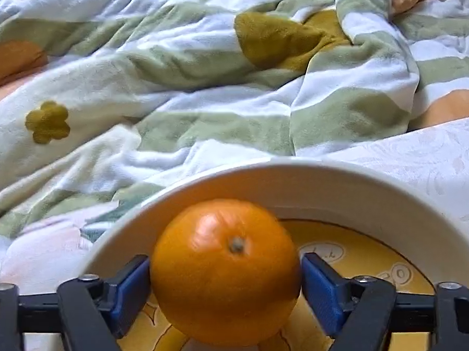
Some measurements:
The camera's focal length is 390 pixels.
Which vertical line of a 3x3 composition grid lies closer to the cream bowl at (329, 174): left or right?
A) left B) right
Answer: B
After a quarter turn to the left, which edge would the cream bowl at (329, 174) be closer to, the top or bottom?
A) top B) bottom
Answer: A
